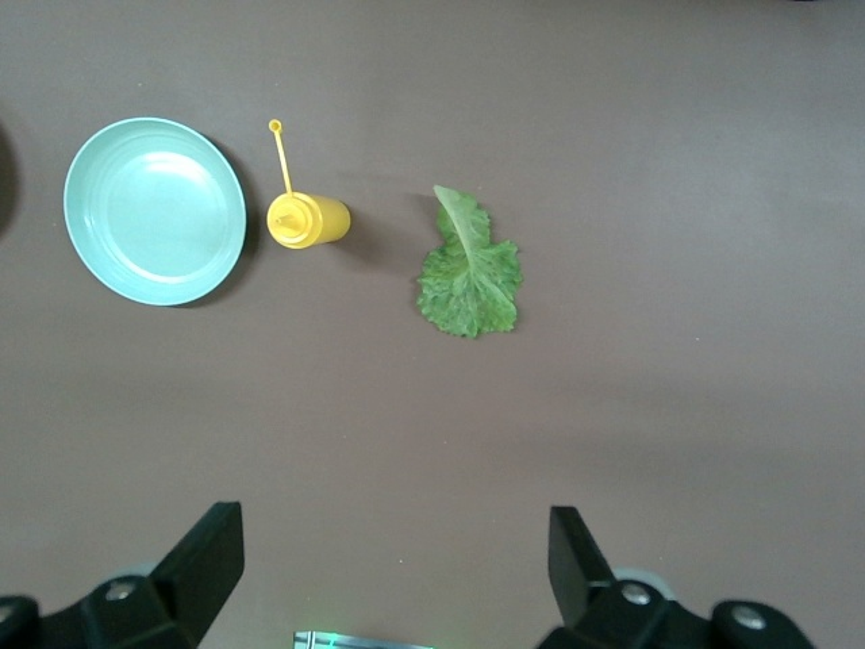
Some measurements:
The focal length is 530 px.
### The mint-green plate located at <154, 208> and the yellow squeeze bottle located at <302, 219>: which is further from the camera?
My answer is the mint-green plate.

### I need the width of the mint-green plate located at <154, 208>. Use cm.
Probably around 19.8 cm.

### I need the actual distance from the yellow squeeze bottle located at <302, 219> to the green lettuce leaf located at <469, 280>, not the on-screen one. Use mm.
Looks like 204 mm.

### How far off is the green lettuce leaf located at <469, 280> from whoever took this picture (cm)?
The green lettuce leaf located at <469, 280> sits about 56.9 cm away.

